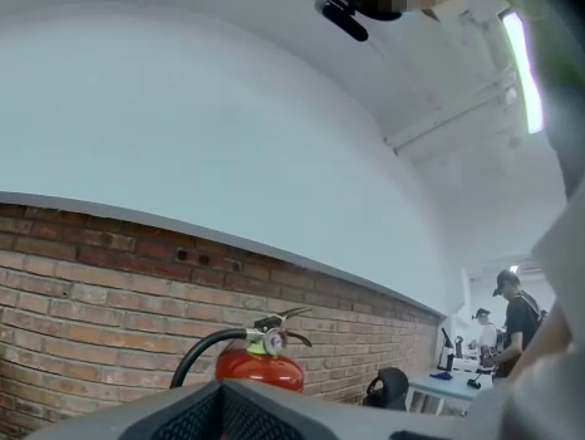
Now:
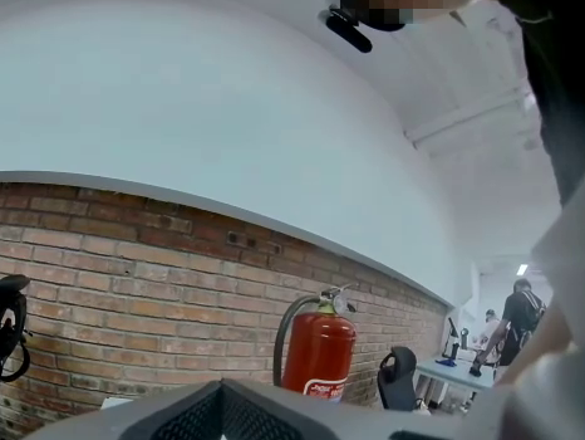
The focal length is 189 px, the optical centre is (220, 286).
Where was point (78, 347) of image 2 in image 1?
[20, 371]
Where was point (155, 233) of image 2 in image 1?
[95, 251]
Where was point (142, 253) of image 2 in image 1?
[80, 273]
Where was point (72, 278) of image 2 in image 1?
[14, 299]
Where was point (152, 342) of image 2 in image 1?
[91, 371]
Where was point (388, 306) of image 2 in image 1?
[374, 323]
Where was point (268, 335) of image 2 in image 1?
hidden
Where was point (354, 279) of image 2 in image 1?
[332, 296]
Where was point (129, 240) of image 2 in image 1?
[68, 260]
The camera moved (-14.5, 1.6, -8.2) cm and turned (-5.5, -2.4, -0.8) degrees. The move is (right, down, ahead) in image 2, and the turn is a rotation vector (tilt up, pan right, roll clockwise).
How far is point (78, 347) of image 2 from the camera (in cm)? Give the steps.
In image 1: (20, 371)
Lens distortion: too large to triangulate
Estimated depth ≈ 53.5 cm
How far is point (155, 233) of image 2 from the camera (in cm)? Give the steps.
In image 1: (95, 251)
Lens distortion: too large to triangulate
Estimated depth ≈ 60.8 cm
